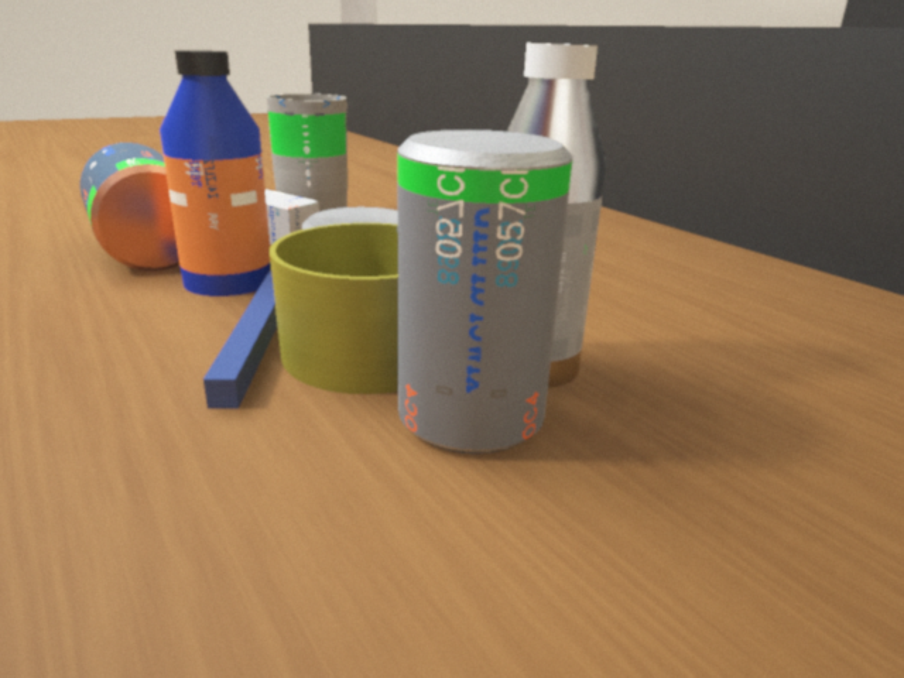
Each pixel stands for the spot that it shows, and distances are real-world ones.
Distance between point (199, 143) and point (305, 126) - 15.7 cm
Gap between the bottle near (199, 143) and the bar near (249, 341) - 0.4 cm
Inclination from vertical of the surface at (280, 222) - 0 deg
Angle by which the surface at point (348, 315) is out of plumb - 1 deg
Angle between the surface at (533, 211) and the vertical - 0 deg
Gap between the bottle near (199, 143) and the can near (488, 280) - 17.0 cm
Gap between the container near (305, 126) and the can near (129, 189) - 7.4 cm
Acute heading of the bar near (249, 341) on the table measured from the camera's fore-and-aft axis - 4 deg
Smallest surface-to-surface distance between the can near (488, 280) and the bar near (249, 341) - 7.3 cm
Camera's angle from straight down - 65 deg
